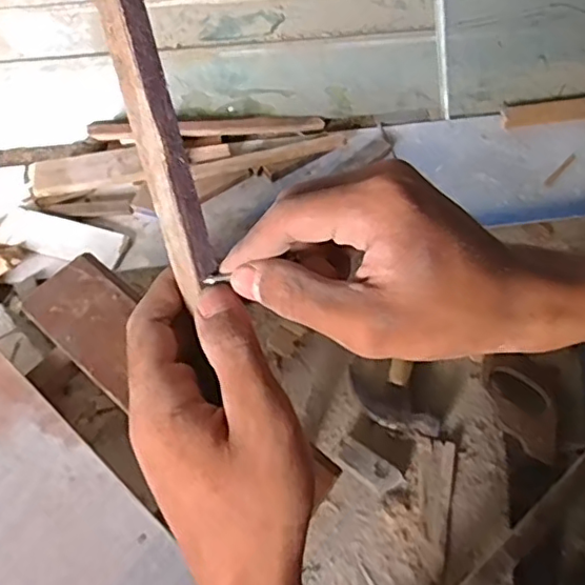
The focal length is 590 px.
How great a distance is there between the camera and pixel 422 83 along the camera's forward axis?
97.1 centimetres

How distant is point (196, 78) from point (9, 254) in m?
0.38

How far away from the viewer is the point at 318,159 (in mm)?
958

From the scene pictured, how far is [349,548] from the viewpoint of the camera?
74.5 cm

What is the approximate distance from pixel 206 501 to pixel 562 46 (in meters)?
0.98

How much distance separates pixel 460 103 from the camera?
0.98 meters

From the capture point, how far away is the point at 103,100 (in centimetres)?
100.4

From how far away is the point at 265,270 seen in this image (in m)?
0.25

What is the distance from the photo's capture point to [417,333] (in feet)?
0.78

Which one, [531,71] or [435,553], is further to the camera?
[531,71]

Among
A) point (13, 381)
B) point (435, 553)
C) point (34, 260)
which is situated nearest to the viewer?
point (13, 381)

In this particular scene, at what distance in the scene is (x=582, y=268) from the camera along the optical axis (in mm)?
259

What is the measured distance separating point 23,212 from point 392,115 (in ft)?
2.01

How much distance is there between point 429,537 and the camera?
2.432ft

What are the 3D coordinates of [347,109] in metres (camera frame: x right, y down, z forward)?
(0.098, -0.323, 0.995)

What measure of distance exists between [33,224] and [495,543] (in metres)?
0.75

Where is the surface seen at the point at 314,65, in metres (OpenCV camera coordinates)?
(0.036, -0.390, 0.958)

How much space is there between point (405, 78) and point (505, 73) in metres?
0.18

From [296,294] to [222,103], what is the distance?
0.81m

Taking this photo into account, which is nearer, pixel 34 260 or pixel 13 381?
pixel 13 381

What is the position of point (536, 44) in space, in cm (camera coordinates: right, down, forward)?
(42.8, -43.1, 93.2)

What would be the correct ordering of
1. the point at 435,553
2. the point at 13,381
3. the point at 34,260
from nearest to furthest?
the point at 13,381
the point at 435,553
the point at 34,260
